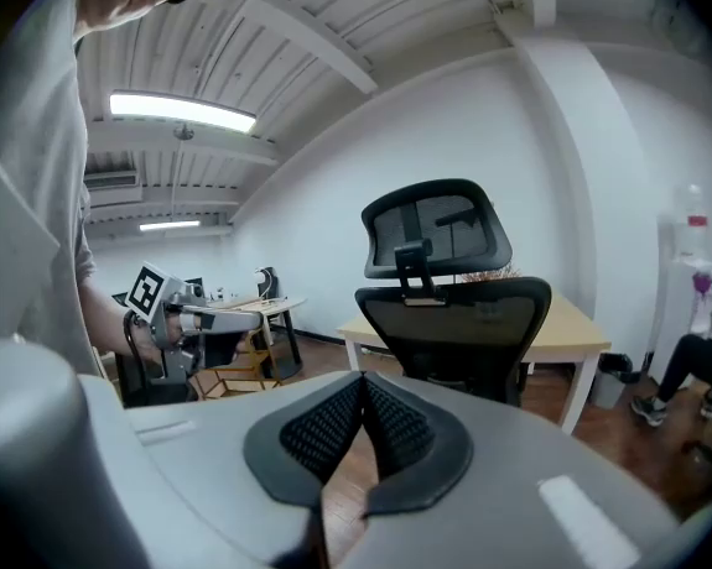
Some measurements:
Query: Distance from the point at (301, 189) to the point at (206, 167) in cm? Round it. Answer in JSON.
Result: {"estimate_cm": 176}
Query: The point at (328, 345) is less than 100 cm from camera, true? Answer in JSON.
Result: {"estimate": false}
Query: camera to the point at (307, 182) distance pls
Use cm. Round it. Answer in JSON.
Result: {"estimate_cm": 217}
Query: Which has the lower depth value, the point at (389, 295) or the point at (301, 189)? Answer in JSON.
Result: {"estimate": "point at (389, 295)"}
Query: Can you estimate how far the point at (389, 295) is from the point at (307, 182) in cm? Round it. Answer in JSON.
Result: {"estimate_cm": 226}
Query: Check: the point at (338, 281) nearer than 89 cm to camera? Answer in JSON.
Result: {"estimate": false}
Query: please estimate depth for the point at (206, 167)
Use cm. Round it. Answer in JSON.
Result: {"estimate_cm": 222}
